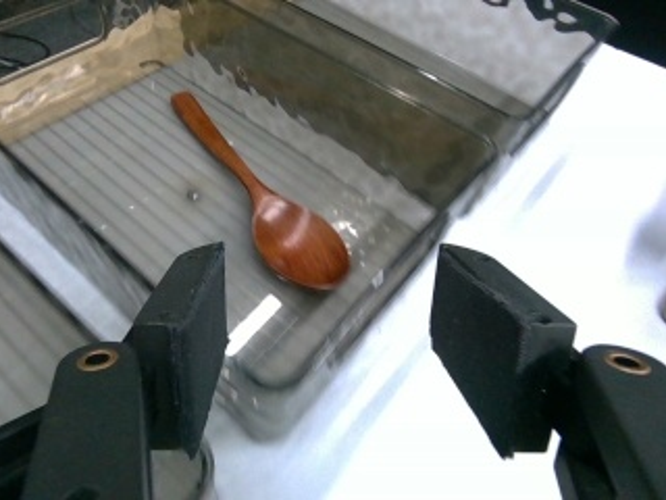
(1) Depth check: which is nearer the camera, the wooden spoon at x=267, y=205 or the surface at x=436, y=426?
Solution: surface at x=436, y=426
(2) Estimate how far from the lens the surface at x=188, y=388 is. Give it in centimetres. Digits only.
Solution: 7.0
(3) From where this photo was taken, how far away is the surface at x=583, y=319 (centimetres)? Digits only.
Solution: 25.8
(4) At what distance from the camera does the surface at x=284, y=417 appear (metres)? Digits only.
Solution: 0.174
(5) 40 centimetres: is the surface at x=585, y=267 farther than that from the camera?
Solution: no
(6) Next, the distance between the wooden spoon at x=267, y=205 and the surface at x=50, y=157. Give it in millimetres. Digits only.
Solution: 141
